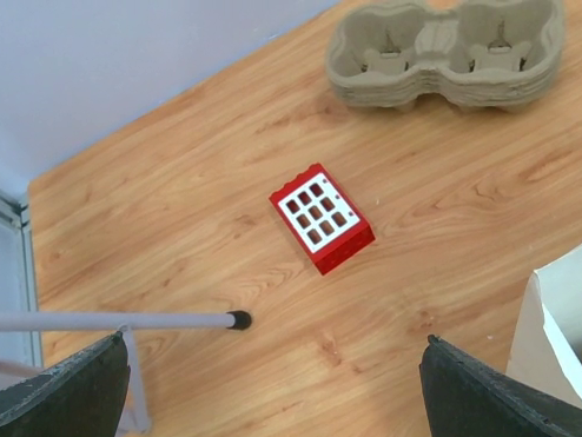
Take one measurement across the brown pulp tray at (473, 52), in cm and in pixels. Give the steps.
Physical span ≈ 21.1 cm
Opposite edges: (326, 55), (560, 55)
Apparent span = 560 - 326 = 234 px
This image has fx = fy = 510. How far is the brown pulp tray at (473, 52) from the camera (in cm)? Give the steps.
Depth = focal length × physical span / apparent span = 510 × 21.1 / 234 = 46.0 cm
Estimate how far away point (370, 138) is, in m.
0.55
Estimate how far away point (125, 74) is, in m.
0.64
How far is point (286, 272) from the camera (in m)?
0.53
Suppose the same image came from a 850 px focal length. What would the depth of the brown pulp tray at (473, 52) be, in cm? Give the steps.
Depth = focal length × physical span / apparent span = 850 × 21.1 / 234 = 76.6 cm
